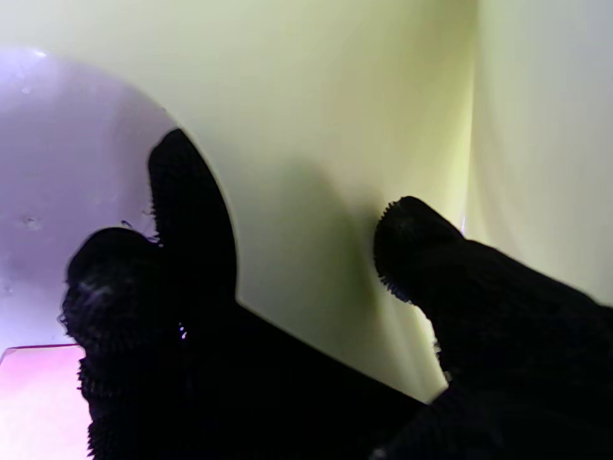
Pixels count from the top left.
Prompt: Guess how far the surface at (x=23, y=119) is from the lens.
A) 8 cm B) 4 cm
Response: A

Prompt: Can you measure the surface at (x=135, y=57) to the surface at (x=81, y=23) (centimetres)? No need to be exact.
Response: 1 cm

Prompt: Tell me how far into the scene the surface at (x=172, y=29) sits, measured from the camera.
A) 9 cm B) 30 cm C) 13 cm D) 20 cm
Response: A

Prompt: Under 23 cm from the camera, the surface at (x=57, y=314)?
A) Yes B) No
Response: A

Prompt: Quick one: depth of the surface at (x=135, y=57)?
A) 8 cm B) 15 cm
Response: A

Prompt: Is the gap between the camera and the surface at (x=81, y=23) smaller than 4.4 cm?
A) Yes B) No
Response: B

